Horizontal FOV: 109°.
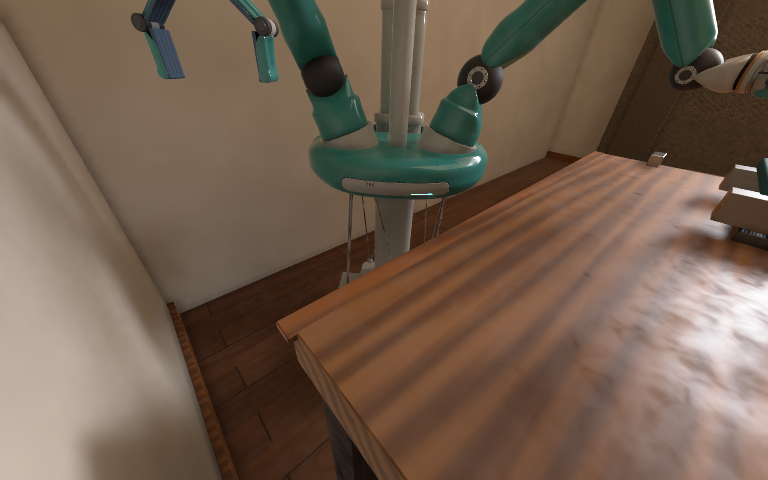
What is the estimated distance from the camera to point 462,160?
2.276 feet

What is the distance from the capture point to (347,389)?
236 millimetres

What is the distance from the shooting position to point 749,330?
30.2 cm

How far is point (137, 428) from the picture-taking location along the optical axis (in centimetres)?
41.0

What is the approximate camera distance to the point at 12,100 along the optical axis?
0.53m

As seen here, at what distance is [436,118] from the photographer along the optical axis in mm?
714

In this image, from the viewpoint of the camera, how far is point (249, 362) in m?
1.16

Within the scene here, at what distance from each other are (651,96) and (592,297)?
3.65 metres

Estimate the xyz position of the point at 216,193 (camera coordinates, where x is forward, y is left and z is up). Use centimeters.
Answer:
(124.6, 76.2, 21.2)

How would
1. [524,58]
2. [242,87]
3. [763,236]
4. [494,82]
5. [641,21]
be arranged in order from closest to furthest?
[763,236] → [494,82] → [242,87] → [524,58] → [641,21]

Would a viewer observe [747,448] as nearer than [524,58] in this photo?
Yes

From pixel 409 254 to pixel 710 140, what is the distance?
383.2 cm

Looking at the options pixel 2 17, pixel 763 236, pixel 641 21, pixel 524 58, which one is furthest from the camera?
pixel 641 21

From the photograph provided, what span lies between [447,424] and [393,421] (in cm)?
4.2

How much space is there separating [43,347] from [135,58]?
105.9 centimetres

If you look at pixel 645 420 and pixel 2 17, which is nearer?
pixel 645 420

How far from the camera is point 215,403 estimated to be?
40.22 inches

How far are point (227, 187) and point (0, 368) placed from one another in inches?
46.37

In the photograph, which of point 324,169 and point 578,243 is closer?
point 578,243

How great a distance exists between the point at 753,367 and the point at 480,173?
57.7 centimetres

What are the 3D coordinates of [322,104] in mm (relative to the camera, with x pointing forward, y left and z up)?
(695, 156, 344)

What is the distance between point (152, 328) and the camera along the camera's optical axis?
0.81 m

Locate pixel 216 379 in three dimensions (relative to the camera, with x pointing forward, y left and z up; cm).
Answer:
(109.7, 67.1, -55.9)
